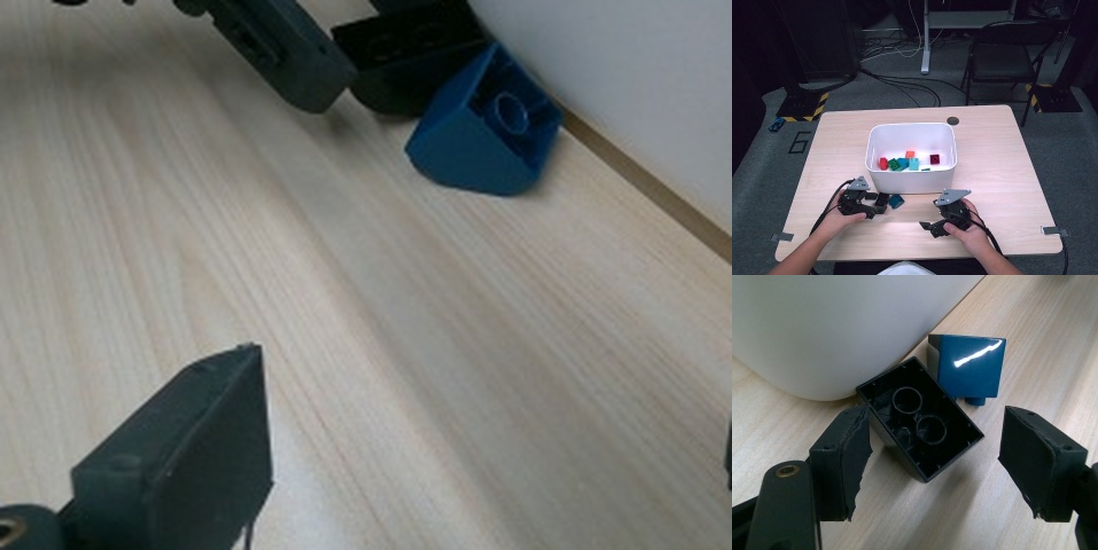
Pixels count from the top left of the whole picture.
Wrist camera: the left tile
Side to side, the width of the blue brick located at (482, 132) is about 1.6 in.
